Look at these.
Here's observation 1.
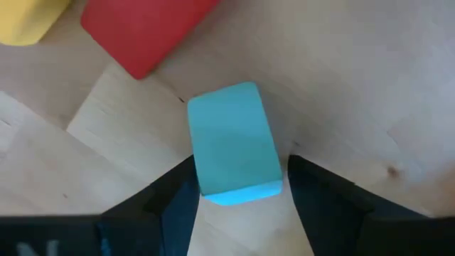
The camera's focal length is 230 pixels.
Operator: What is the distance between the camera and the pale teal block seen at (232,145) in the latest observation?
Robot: 0.086 m
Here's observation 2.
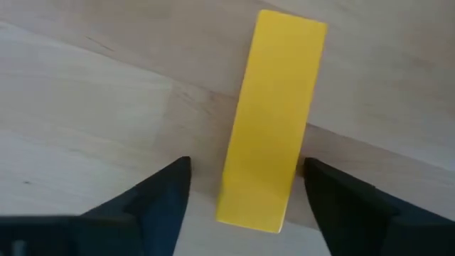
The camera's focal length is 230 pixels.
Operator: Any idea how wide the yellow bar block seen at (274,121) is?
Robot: 0.027 m
